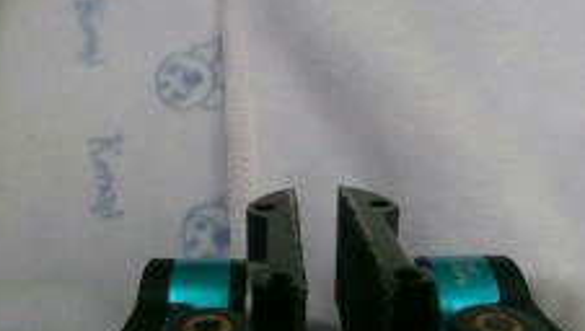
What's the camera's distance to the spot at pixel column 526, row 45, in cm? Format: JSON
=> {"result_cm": 16.7}
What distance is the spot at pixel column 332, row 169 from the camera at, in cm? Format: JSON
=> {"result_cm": 14.8}
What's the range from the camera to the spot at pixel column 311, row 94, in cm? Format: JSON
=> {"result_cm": 16.0}
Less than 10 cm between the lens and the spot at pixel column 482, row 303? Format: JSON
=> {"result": true}
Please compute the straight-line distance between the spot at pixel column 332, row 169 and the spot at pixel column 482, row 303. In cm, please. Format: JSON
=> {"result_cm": 7.1}
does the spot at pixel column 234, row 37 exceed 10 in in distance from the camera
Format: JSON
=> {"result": false}
